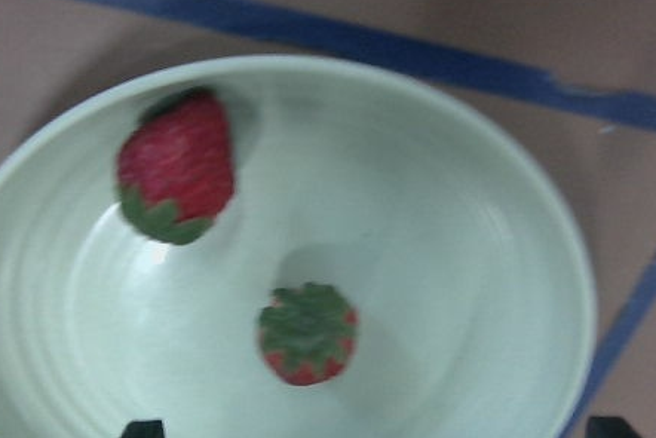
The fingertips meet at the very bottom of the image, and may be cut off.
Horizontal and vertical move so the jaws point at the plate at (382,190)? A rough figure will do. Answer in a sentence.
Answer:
That's 0 cm right and 5 cm up.
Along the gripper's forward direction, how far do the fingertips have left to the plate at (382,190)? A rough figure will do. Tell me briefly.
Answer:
Estimated 5 cm.
